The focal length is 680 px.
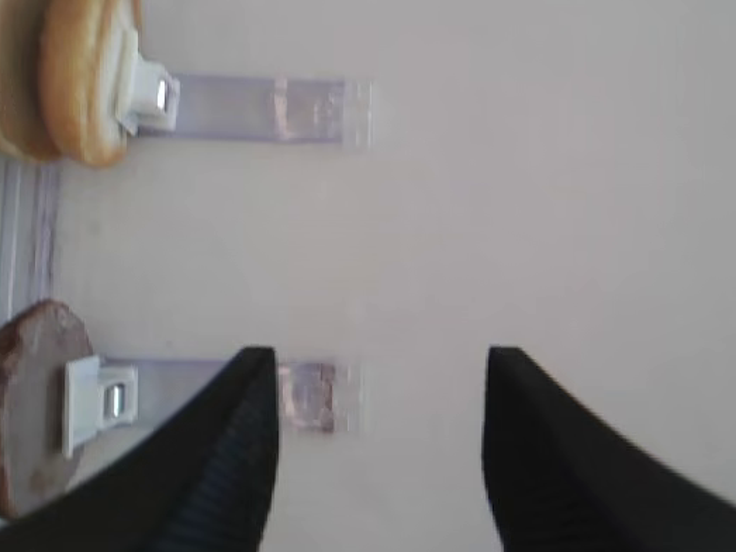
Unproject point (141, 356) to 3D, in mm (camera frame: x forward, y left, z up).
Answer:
(361, 117, -42)

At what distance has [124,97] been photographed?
1.021 ft

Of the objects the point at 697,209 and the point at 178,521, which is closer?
the point at 178,521

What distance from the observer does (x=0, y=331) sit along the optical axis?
0.938 ft

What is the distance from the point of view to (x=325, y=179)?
36.2 cm

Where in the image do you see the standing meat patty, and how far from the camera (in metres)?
(16, 428), 0.281 metres

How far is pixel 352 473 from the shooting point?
0.36m

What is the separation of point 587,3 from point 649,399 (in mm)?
213

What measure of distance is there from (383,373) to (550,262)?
106 mm

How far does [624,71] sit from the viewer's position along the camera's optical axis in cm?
36.3

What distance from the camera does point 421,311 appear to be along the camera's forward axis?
36.1 cm

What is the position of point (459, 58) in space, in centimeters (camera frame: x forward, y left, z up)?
(36.3, -4.9, 11.6)

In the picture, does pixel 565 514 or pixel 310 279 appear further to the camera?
pixel 310 279

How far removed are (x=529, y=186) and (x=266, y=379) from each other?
0.920ft

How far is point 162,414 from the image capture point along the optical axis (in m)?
0.36

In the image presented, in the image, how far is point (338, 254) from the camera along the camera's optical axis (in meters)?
0.36

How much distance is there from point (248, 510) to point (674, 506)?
0.06 meters
